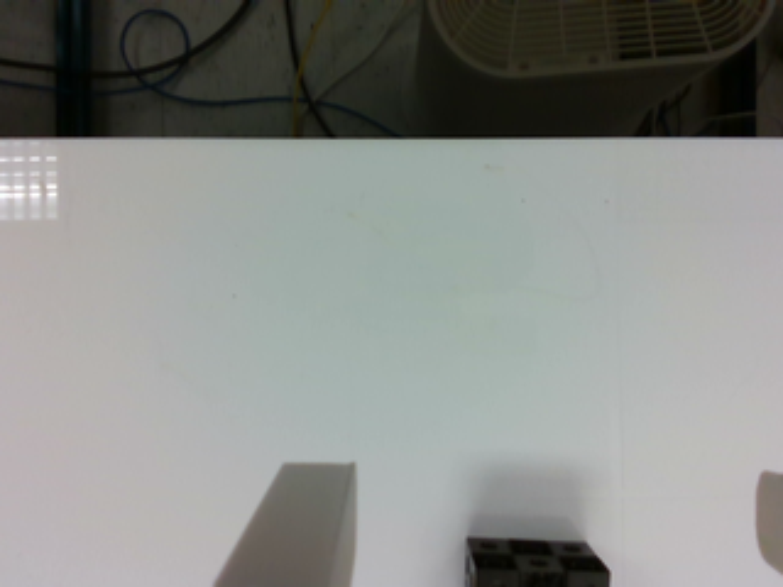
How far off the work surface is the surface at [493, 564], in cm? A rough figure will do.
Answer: 3
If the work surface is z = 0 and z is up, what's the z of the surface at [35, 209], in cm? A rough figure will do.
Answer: 0
